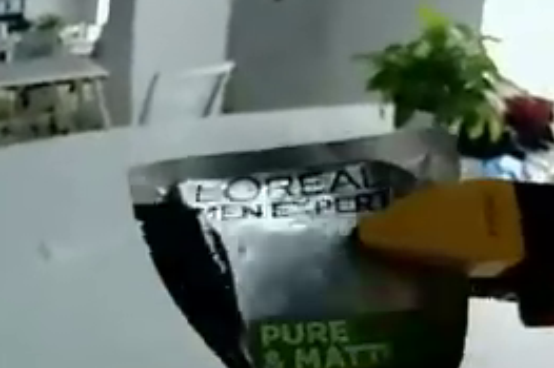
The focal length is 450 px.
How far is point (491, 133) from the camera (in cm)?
106.8
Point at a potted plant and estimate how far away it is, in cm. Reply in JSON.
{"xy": [441, 74], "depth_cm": 100.9}
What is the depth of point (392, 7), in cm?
260.4
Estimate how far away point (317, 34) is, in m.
2.982
